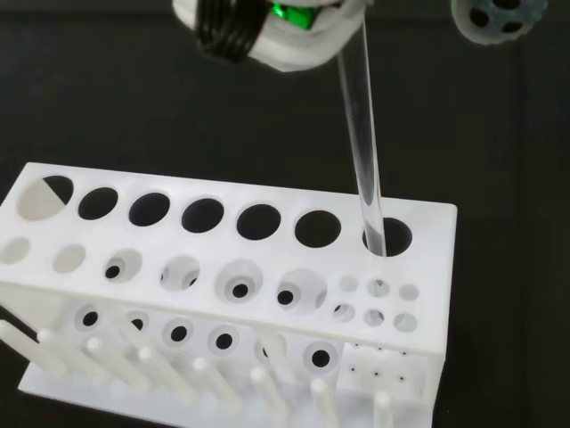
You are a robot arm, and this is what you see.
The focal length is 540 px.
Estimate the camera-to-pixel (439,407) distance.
28.2 cm.
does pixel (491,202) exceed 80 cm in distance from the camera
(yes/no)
No.
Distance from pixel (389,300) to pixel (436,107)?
21.8 cm.
